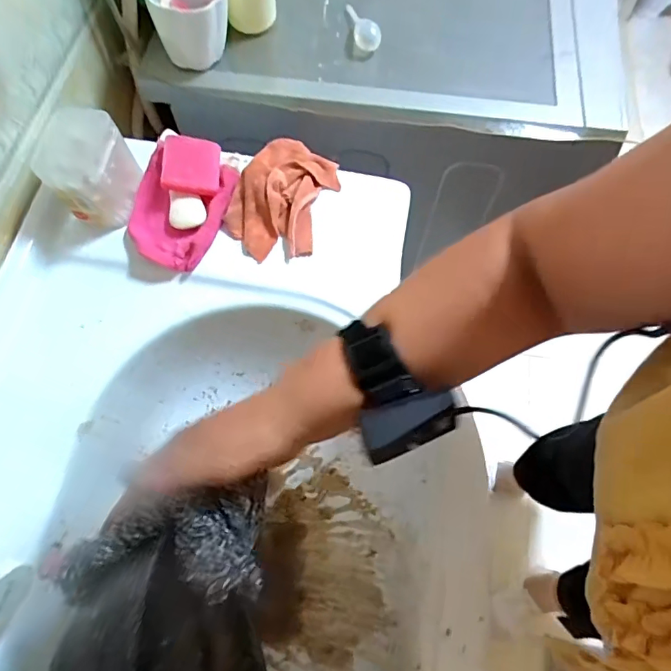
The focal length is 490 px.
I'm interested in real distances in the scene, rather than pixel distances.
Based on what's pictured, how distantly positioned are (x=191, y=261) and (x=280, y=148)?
166 millimetres

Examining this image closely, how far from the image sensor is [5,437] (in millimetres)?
453

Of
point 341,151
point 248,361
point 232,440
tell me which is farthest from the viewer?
point 341,151

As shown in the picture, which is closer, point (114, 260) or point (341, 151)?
point (114, 260)

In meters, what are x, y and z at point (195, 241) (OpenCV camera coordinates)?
(-0.146, -0.098, 0.505)

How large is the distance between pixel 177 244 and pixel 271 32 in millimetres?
346

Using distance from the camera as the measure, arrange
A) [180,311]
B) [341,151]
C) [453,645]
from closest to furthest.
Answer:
[453,645] → [180,311] → [341,151]

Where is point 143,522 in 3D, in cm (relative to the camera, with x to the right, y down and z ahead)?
(-13.2, 12.8, 33.6)

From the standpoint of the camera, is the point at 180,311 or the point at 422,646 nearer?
the point at 422,646

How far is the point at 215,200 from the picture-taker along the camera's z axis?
1.713 ft

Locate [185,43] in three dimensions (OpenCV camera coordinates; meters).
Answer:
(-0.177, -0.344, 0.569)

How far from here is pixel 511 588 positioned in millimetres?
1105

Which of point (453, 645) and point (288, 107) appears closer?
point (453, 645)

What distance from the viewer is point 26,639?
1.320 feet

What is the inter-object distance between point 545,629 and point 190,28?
1249 millimetres

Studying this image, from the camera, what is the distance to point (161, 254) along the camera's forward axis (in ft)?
1.64

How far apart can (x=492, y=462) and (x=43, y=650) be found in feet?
3.10

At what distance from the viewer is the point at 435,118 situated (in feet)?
1.86

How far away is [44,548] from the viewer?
1.414 feet

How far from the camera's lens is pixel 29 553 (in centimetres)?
42.3

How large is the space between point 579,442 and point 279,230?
67.4 centimetres

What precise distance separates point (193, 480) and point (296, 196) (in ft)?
1.04

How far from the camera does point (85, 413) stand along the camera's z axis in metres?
0.47
